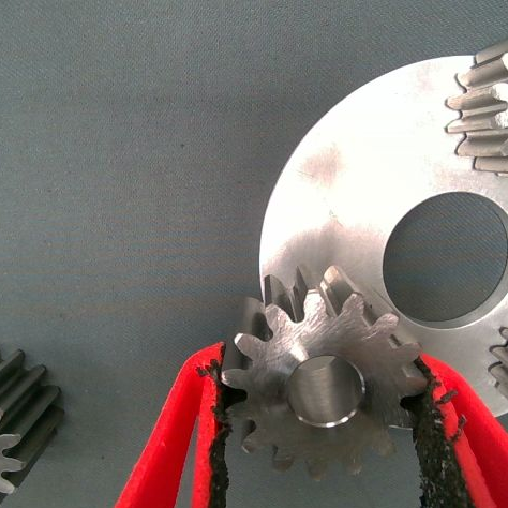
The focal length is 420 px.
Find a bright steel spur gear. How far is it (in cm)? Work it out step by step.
Location: (327, 383)
Opposite edges: (277, 468), (367, 297)
Apparent span = sqrt((367 - 277)**2 + (468 - 297)**2) = 193 px
Actual span ~ 4.2 cm
Depth = focal length * actual span / apparent span = 420 * 4.2 / 193 = 9.1 cm
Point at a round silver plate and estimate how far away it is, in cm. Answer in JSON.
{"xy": [377, 155], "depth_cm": 14.2}
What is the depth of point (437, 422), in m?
0.076
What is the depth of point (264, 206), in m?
0.151
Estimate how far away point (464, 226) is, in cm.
15.6
